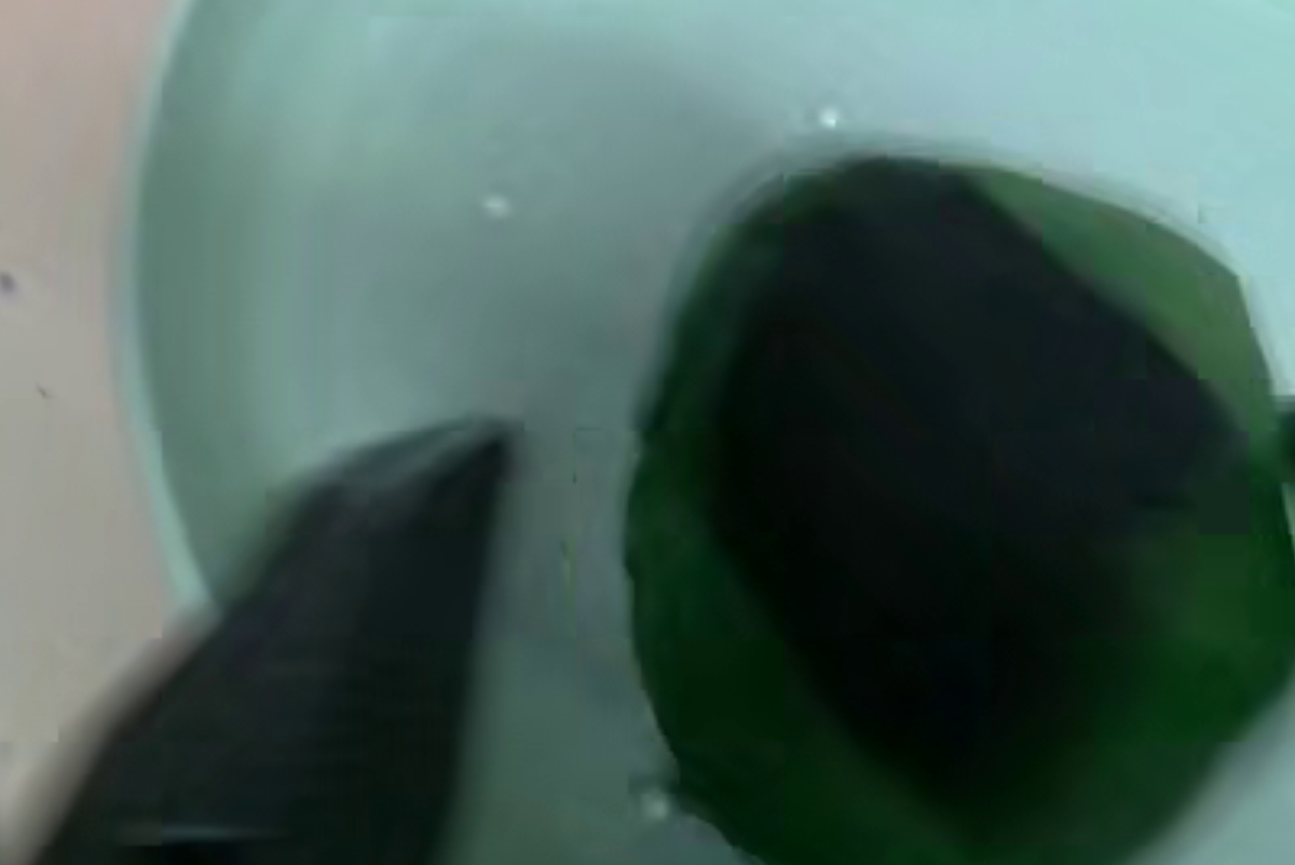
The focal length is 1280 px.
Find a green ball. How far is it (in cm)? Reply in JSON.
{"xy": [966, 581], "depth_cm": 8.1}
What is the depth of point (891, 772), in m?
0.086
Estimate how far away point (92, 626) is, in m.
0.113
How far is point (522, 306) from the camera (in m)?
0.138
